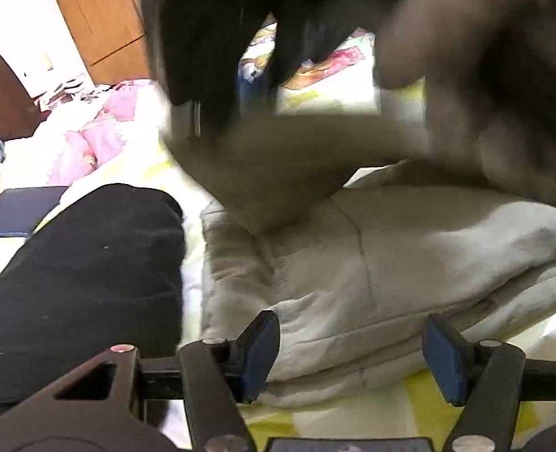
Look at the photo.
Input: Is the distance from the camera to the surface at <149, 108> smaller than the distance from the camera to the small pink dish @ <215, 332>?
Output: can't see any small pink dish
Input: Where in the image do you see a black folded garment, and how far from the camera (in mm)?
Output: <81, 272>, 297 mm
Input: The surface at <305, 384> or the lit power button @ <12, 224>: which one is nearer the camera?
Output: lit power button not found
